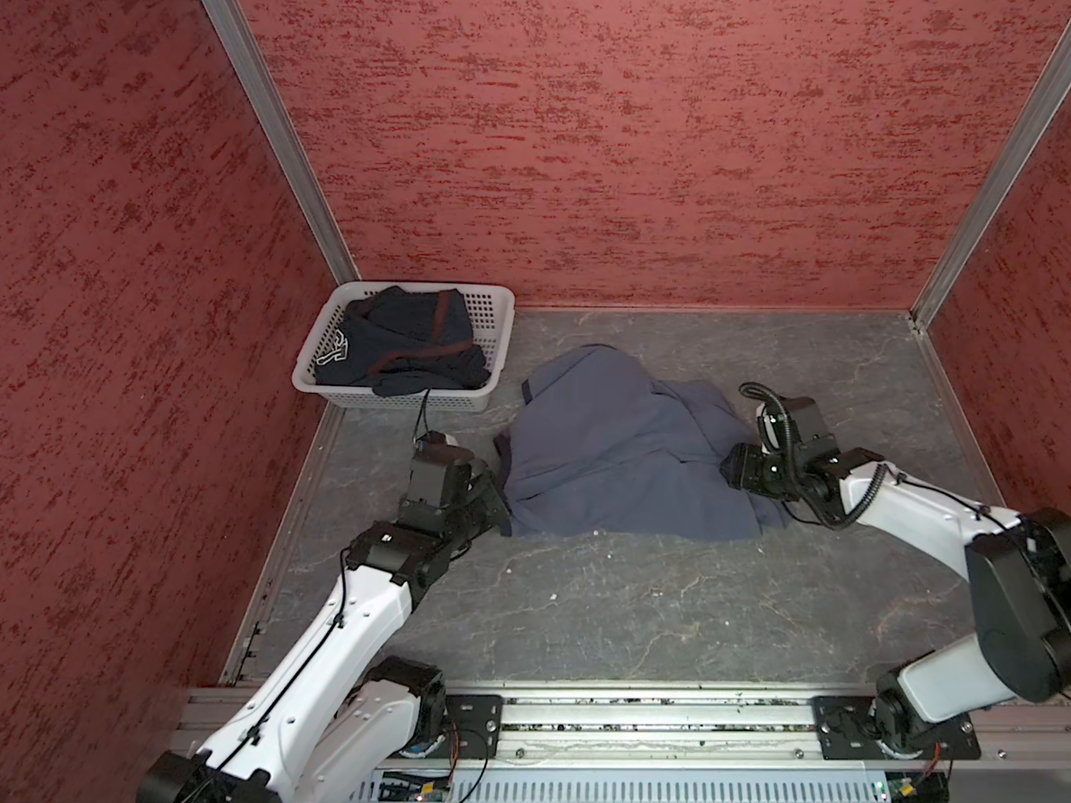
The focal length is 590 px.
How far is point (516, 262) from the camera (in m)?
1.177
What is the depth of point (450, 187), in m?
1.049
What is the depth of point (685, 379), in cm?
112.2
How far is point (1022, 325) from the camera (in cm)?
98.7
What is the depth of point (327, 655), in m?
0.478
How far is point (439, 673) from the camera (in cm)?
68.4
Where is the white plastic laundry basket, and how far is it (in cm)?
(490, 307), 115.6 cm
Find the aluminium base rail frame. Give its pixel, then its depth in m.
(745, 730), 0.764 m
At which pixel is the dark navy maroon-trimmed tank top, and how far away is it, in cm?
(396, 342), 107.5 cm
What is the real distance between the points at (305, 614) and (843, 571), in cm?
79.7
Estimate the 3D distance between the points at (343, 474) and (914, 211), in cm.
112.8
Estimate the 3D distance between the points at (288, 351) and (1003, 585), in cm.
104.3
